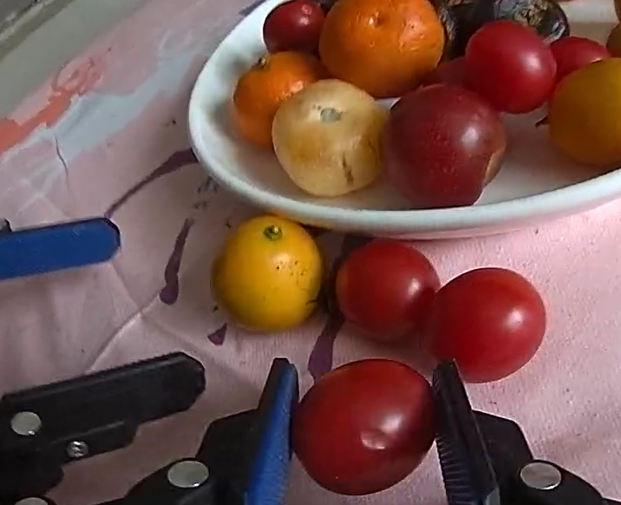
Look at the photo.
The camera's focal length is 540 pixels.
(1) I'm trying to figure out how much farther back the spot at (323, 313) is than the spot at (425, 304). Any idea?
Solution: 0.032 meters
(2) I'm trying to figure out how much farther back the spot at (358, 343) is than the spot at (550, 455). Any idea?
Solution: 0.046 meters
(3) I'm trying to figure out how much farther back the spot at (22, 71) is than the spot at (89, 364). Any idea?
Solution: 0.952 meters
